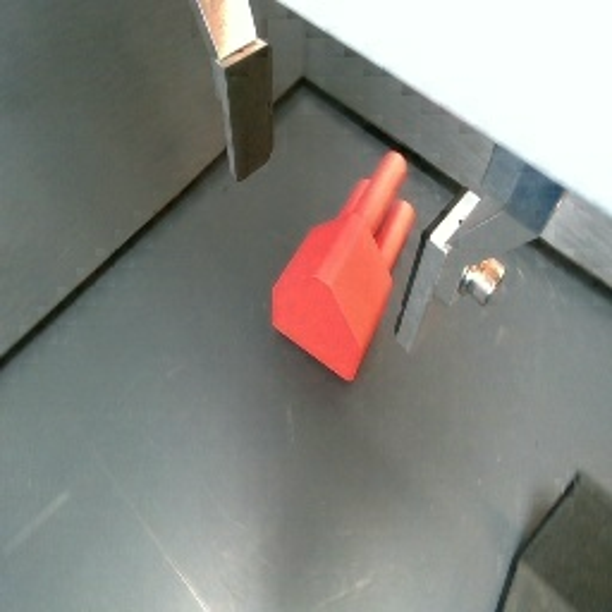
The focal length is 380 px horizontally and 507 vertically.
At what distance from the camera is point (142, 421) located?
0.196 meters

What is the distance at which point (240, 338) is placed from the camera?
0.717 ft

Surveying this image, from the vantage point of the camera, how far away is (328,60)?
11.90 inches

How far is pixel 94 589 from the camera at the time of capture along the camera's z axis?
0.165 metres

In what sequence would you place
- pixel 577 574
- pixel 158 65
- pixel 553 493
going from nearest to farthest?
pixel 577 574
pixel 553 493
pixel 158 65

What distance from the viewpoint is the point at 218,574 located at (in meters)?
0.169

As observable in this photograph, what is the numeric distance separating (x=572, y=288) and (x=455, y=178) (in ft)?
0.306

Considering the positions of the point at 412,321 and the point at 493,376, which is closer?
the point at 412,321

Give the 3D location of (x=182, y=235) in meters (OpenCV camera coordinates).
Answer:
(-0.077, -0.036, 0.248)

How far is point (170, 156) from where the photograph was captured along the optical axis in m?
0.247

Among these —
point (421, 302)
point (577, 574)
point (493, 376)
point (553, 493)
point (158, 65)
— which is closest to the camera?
point (421, 302)

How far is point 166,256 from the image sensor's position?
240mm

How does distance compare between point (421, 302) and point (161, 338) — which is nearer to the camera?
point (421, 302)

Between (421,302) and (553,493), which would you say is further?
(553,493)

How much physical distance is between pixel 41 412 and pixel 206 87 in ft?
0.601

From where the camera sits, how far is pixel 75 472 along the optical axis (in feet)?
0.605

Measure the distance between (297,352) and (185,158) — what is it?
12.8 cm

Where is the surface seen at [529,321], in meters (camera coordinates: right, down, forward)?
(0.144, 0.006, 0.231)

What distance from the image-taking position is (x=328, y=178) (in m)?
0.275

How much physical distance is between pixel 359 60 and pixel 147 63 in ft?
0.514

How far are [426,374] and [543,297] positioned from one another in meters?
0.094

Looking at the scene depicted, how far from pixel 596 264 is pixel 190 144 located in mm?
271

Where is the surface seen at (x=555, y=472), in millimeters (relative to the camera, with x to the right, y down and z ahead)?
(134, 64, 193)
